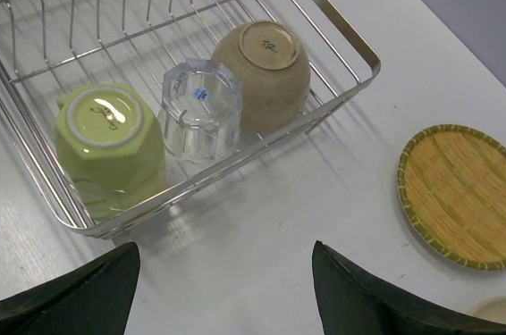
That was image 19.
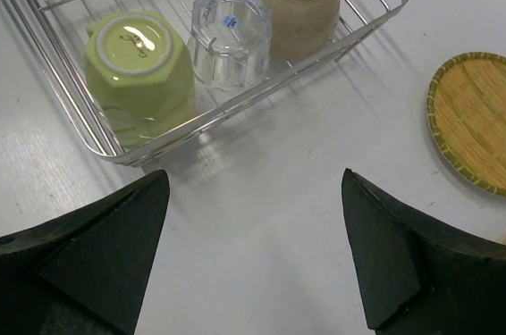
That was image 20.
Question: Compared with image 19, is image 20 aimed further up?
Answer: no

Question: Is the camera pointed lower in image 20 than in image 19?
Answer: yes

